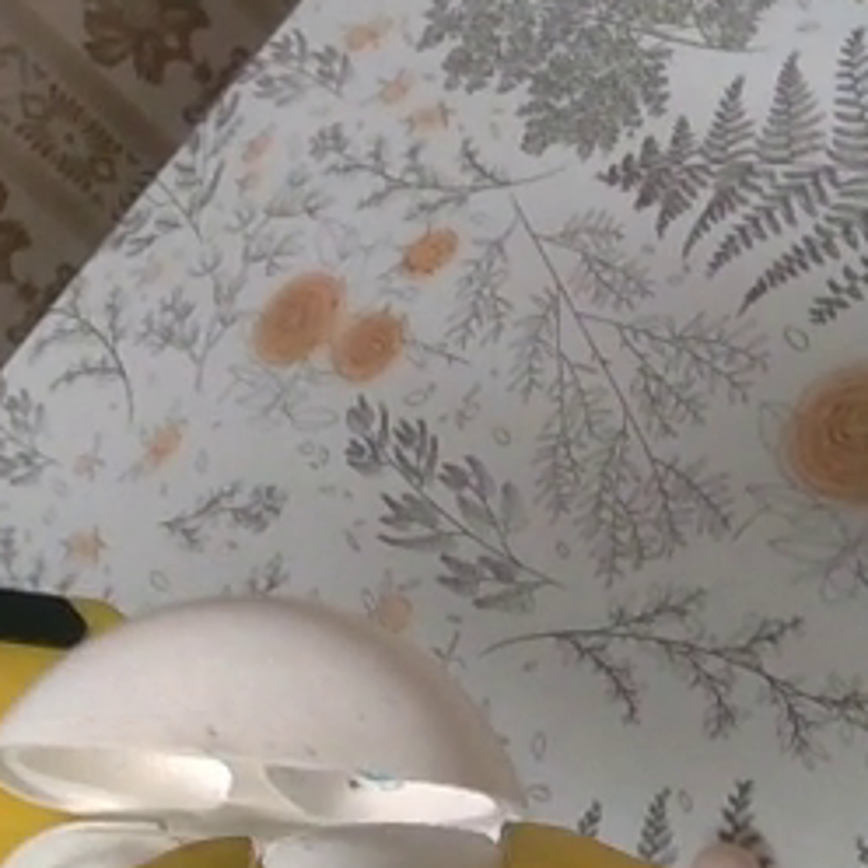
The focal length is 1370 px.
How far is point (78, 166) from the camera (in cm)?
67.3
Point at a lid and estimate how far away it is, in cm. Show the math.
Location: (218, 712)
Edge pixels: (1, 715), (481, 715)
Apparent span = 481 - 1 = 480 px
Actual span ≈ 4.1 cm
Distance from the camera = focal length × actual span / apparent span = 1370 × 4.1 / 480 = 11.7 cm
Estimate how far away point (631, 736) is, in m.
0.334
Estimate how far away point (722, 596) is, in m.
0.339
